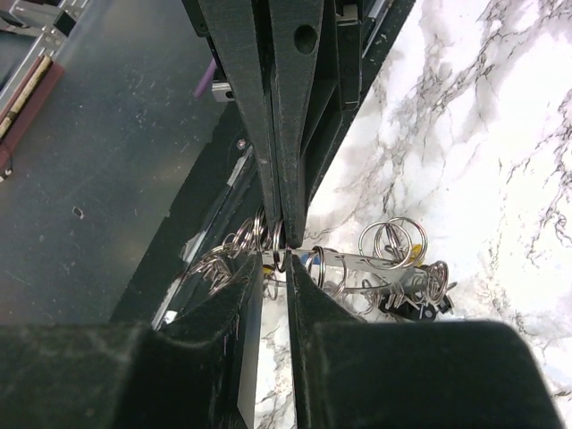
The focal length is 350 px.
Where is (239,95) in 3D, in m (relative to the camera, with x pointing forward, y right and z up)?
(0.132, -0.019, 0.046)

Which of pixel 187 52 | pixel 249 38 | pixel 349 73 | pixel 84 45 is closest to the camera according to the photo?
pixel 249 38

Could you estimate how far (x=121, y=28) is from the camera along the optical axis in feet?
1.80

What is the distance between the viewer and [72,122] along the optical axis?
0.52m

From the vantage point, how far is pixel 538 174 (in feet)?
0.97

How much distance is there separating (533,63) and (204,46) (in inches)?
15.09

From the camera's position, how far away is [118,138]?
0.48 metres

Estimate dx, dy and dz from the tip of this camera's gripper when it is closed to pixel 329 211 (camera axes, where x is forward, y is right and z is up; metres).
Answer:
(0.198, 0.046, 0.025)

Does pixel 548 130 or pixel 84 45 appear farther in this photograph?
pixel 84 45

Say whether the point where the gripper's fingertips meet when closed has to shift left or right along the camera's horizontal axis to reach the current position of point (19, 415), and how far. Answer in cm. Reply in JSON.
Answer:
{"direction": "left", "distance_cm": 1.7}

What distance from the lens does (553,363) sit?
0.835ft

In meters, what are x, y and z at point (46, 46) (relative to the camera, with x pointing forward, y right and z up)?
(0.599, -0.417, 0.294)

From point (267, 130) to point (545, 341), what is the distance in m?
0.27

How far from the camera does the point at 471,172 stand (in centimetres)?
31.3

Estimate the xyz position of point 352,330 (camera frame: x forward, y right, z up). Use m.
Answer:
(0.034, 0.006, -0.011)

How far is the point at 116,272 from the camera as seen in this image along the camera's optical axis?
0.41 m

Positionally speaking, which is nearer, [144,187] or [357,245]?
[357,245]

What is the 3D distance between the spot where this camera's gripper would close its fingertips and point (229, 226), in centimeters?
23.7

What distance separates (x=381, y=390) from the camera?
0.03m

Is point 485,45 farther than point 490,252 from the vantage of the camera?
Yes

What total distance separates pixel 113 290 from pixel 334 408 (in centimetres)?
43.1

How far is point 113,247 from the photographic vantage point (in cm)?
42.3

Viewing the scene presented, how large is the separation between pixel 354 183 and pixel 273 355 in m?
0.18

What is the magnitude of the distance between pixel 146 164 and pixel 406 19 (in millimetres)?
352

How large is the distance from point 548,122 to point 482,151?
2.29 inches

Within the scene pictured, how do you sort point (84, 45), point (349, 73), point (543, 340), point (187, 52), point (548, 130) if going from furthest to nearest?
point (84, 45) > point (187, 52) > point (548, 130) > point (543, 340) > point (349, 73)

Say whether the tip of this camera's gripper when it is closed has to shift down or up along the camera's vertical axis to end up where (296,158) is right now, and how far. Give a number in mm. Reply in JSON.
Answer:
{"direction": "up", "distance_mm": 42}
